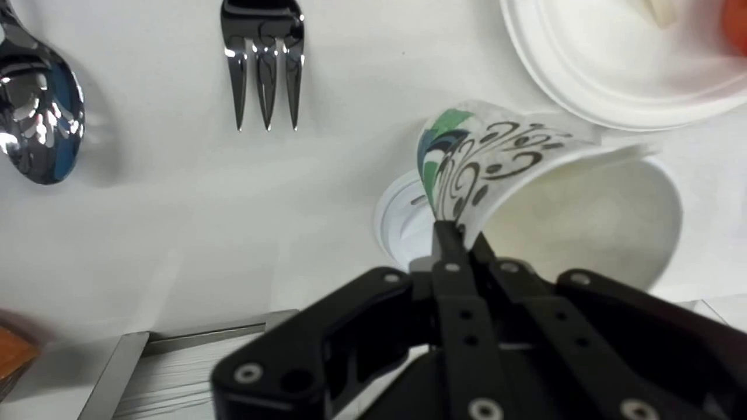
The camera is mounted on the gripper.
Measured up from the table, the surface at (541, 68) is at 1.8 cm.
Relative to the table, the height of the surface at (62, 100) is 1.7 cm.
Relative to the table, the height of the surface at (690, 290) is 0.0 cm.
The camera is 25.0 cm above the table.
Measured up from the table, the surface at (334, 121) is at 0.0 cm.
